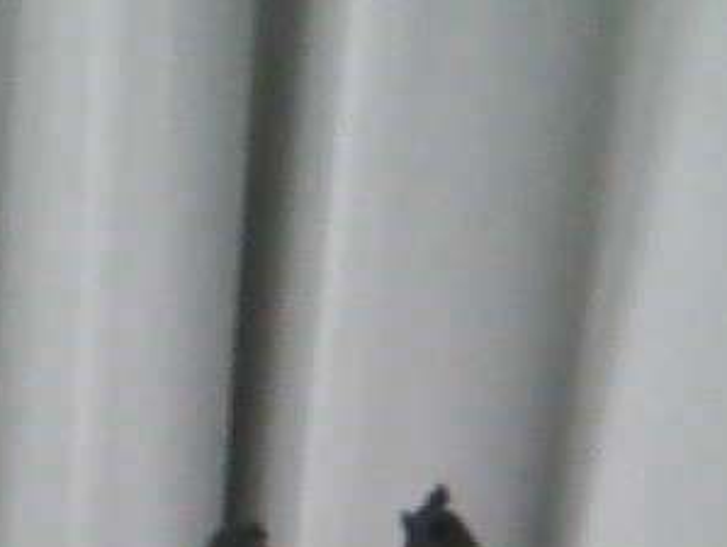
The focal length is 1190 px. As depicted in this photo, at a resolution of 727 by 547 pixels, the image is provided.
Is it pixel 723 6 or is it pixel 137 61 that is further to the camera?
pixel 137 61

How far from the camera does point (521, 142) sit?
43.4 cm

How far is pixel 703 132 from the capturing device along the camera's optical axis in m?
0.391

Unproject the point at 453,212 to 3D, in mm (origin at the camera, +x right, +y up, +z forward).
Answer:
(33, 23, 441)

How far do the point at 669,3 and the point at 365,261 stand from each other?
5.50 inches

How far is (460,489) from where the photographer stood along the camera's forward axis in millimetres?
473

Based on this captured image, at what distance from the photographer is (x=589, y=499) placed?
0.444 m

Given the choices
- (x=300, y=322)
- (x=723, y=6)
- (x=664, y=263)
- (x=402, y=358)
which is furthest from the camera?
(x=300, y=322)

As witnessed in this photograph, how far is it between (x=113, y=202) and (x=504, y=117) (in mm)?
163

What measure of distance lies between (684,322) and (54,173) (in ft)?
0.966

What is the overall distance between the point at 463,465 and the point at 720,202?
0.486 ft

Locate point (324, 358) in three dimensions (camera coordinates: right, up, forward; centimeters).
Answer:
(-1.5, -3.3, 46.0)

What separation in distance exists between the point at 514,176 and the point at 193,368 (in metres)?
0.161

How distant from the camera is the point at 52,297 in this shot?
56.2 cm

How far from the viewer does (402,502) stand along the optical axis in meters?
0.475

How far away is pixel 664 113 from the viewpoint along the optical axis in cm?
40.6

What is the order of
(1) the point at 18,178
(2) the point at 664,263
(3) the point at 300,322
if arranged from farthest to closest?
(1) the point at 18,178
(3) the point at 300,322
(2) the point at 664,263

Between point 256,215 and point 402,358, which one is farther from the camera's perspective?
point 256,215

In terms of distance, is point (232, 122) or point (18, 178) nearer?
point (232, 122)

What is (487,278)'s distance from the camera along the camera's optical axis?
45.1 centimetres

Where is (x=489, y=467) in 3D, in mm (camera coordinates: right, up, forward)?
(50, -77, 471)

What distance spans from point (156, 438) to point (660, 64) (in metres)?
0.257

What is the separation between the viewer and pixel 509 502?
1.557ft
